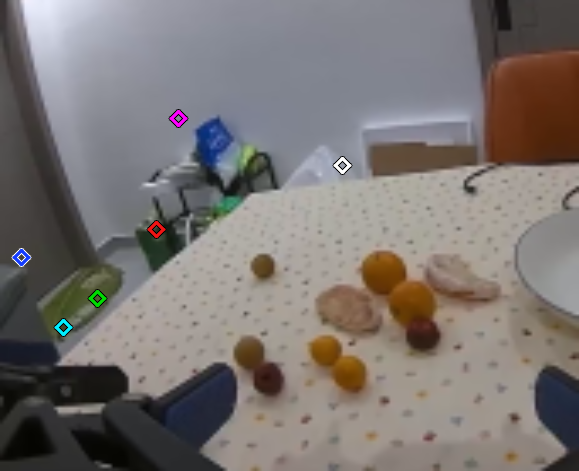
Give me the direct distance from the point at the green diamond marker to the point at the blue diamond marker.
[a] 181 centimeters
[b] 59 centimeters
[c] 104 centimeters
b
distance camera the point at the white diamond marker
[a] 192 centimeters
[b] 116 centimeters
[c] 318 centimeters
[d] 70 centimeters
a
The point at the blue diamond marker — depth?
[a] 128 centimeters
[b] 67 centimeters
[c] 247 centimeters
c
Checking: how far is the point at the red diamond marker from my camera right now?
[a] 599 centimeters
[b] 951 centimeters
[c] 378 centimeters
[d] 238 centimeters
d
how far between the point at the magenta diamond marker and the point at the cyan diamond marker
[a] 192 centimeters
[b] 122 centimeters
b
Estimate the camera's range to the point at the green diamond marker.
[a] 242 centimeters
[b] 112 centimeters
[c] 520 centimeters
a
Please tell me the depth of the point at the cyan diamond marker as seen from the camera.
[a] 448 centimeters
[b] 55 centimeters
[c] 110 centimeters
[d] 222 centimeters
d
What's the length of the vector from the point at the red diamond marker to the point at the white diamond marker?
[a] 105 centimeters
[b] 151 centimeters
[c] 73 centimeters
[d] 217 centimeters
a
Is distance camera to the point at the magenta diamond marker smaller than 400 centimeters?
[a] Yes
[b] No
a
